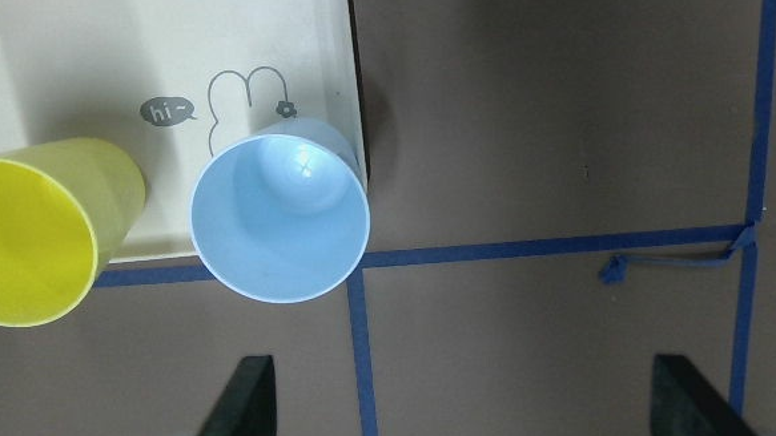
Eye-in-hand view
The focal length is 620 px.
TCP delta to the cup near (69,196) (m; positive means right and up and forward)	-0.158, 0.026, 0.096
